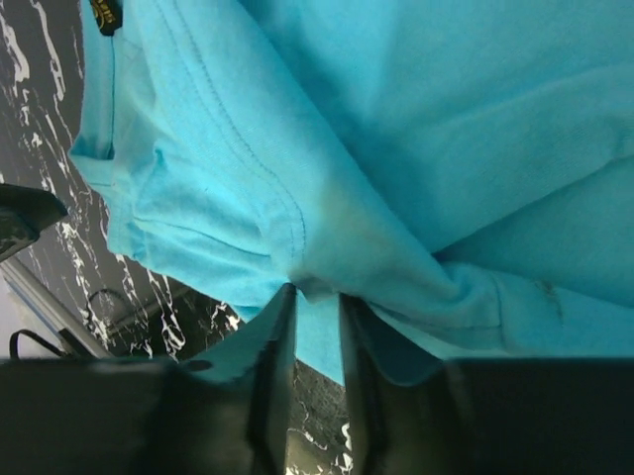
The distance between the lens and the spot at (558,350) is 9.6 cm.
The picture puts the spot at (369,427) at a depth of 7.4 cm.
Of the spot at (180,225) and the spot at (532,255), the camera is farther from the spot at (180,225).
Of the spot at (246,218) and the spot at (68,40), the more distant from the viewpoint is the spot at (68,40).
